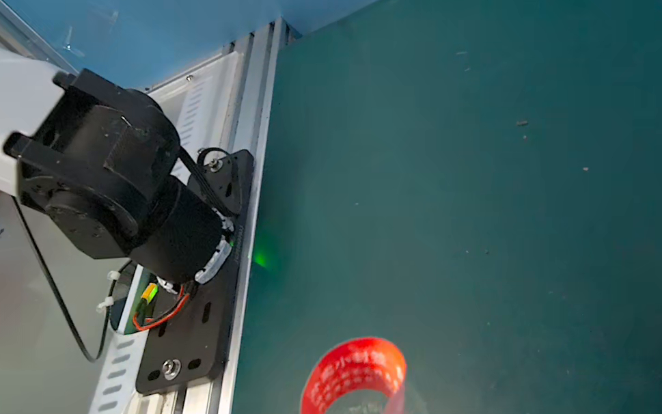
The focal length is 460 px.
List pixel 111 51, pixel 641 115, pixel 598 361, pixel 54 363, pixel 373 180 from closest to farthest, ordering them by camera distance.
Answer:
pixel 598 361
pixel 641 115
pixel 373 180
pixel 54 363
pixel 111 51

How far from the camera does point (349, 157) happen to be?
38.5 cm

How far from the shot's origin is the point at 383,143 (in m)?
0.372

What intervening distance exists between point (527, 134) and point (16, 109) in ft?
1.011

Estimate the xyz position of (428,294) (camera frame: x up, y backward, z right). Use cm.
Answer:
(-4.9, -27.9, 6.1)

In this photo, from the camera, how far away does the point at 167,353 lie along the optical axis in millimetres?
348

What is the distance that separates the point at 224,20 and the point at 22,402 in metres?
0.437

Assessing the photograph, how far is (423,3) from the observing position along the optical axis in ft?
1.505

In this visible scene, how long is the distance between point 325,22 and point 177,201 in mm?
339

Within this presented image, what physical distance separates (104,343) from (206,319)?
0.370ft

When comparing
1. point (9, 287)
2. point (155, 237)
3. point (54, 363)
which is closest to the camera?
point (155, 237)

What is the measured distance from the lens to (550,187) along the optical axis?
27.6 cm

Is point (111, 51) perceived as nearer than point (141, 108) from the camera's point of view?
No

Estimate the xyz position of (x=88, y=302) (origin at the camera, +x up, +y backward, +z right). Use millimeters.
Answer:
(-82, -450, -222)

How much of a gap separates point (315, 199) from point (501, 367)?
0.194 metres

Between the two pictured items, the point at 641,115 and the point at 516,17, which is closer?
the point at 641,115

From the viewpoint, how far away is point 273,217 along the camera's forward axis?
0.390 metres

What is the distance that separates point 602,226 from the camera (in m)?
0.246

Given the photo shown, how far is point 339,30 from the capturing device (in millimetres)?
508

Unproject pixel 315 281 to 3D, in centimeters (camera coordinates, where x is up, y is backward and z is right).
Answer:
(-4.8, -32.9, -0.9)

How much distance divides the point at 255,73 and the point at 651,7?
0.394 m

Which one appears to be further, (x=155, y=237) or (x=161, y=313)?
(x=161, y=313)

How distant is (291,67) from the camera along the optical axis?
0.511 meters
